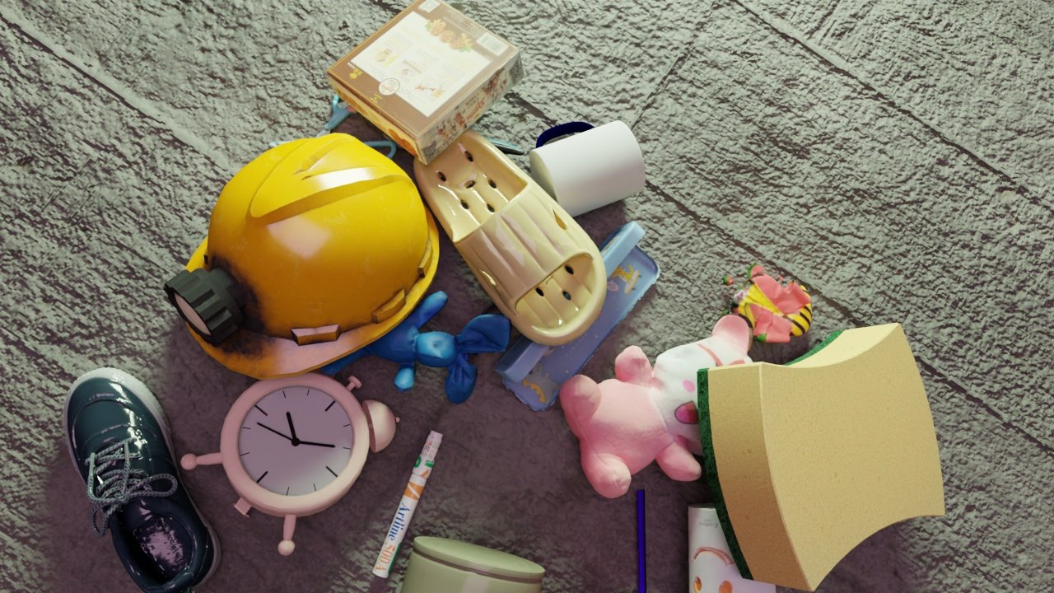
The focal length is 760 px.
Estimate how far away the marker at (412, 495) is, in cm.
74.4
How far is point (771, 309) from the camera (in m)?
0.785
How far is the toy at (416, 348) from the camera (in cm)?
73.1
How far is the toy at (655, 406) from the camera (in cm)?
75.7
